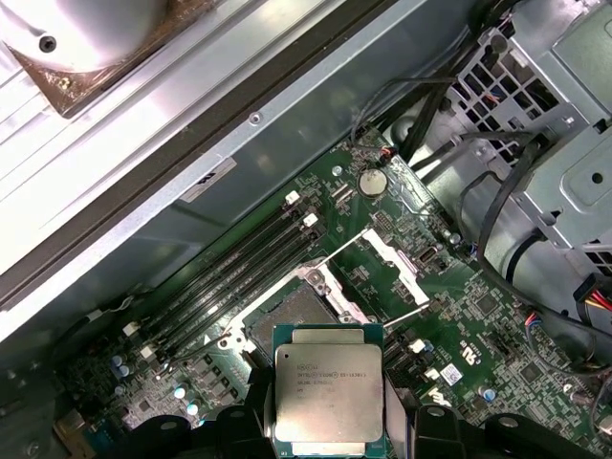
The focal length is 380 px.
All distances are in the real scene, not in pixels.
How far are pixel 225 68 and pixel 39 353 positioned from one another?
243 mm

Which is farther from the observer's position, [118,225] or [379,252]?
[379,252]

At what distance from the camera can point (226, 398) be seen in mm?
270

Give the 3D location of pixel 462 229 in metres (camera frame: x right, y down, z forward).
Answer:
(0.116, -0.004, 0.279)

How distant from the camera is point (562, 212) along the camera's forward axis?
199 millimetres

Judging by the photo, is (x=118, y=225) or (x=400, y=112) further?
(x=400, y=112)

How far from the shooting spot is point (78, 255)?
0.440 ft

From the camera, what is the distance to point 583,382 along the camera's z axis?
27.0 cm

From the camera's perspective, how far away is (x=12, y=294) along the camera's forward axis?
135 mm

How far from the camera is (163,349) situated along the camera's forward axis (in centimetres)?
27.4

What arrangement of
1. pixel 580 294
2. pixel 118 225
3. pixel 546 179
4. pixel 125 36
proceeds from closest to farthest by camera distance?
pixel 118 225 < pixel 546 179 < pixel 580 294 < pixel 125 36

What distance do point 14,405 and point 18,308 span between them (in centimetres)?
11.6

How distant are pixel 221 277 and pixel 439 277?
0.530ft

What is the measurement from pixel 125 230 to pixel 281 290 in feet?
0.513

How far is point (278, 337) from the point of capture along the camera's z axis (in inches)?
5.89

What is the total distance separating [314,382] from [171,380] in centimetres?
17.5

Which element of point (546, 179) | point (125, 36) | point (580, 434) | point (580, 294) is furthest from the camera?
point (125, 36)

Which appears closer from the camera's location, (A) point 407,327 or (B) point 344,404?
(B) point 344,404

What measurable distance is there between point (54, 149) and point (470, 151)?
1.107ft

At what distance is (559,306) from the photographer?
0.948 feet

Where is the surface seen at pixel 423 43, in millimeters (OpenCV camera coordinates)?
(67, -109, 215)

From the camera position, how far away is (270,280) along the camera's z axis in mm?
280

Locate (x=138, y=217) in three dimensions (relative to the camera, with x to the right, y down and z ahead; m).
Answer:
(-0.060, -0.006, 0.136)
